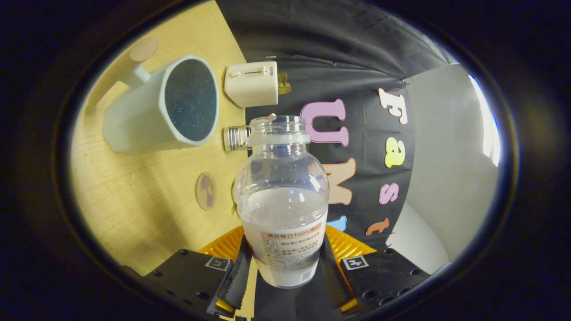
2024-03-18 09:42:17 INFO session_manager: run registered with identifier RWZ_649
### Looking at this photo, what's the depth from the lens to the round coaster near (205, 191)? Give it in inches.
approx. 9.8 in

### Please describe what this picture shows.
A gripper holds a clear plastic bottle near a wooden surface with a mug and a white plug, beside a black sheet bearing colourful letters.

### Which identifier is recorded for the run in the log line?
The identifier recorded for the run is RWZ_649.

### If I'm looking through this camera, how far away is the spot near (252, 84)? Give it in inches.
approx. 13.2 in

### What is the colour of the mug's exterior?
Pale blue-grey

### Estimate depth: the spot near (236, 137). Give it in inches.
approx. 14.8 in

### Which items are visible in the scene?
Bottle, mug, white plug, colourful letters, gripper jaws

